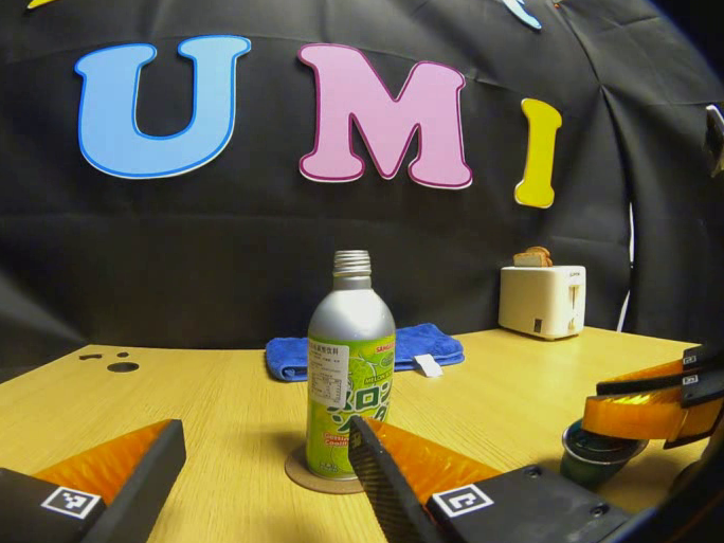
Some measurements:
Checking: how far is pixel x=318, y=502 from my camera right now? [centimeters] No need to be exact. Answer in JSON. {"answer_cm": 19}
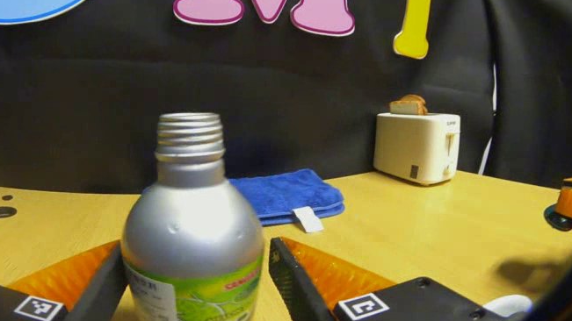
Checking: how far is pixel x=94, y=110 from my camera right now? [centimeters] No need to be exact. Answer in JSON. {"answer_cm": 37}
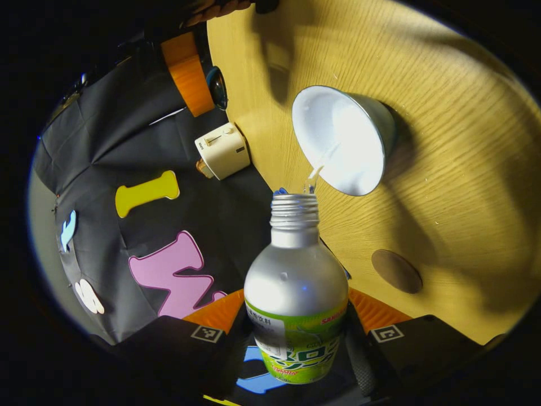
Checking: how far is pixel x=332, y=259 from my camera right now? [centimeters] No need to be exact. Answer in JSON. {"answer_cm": 9}
